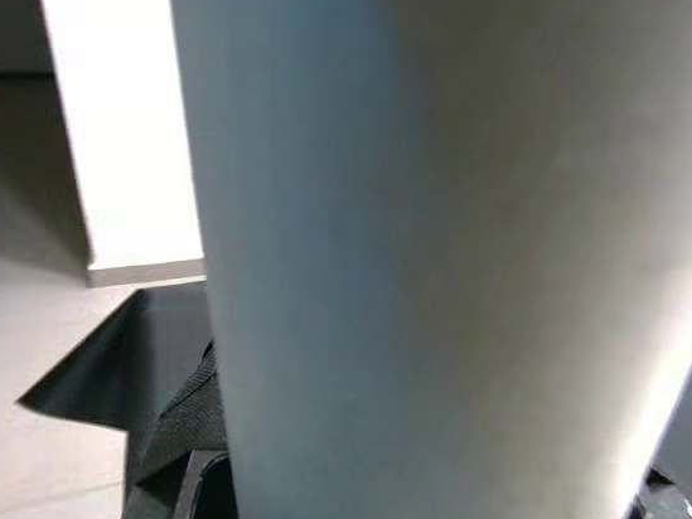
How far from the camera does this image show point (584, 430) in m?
0.053

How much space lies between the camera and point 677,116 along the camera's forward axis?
0.042 m

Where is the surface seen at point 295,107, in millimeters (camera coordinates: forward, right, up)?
(43, -4, 13)

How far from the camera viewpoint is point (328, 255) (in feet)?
0.155

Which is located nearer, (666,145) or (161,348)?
(666,145)

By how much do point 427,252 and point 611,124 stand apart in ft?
0.059

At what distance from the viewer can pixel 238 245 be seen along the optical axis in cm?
5.2

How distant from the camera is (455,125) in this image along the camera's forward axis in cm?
4.1

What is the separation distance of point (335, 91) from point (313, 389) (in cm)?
3.0

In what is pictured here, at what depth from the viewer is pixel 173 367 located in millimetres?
311

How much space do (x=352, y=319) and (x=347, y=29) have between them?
0.026 meters

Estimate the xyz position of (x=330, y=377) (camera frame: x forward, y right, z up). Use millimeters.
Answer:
(52, -2, -12)

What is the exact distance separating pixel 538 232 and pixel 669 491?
0.045 metres

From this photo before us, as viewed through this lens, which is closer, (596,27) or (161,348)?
(596,27)

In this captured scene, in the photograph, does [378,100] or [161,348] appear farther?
[161,348]

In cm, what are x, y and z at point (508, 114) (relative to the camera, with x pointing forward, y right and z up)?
(4.1, 1.3, 1.2)

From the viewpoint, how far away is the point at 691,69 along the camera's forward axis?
0.041 meters

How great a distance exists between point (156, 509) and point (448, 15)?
0.061 meters

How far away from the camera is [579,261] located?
4.5cm

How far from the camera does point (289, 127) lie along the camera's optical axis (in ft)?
0.146
